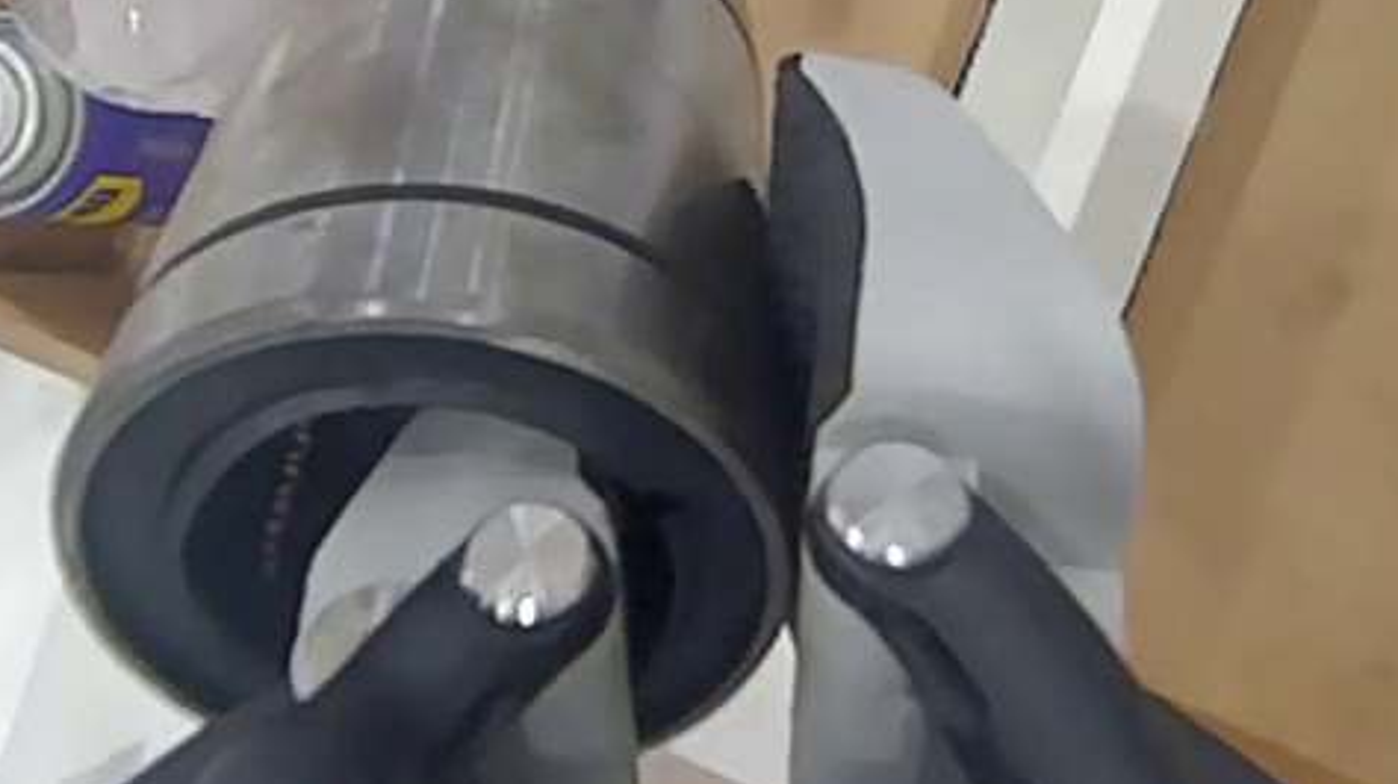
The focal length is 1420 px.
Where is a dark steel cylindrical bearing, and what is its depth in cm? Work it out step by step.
Pixel: (479, 178)
Edges: (150, 266), (768, 307)
Size in the image = √((768 − 150)² + (307 − 266)²) = 619 px
Actual size ≈ 4.6 cm
Depth = focal length × actual size / size in the image = 1420 × 4.6 / 619 = 10.6 cm
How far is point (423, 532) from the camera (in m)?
0.09
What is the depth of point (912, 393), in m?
0.08
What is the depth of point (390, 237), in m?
0.10
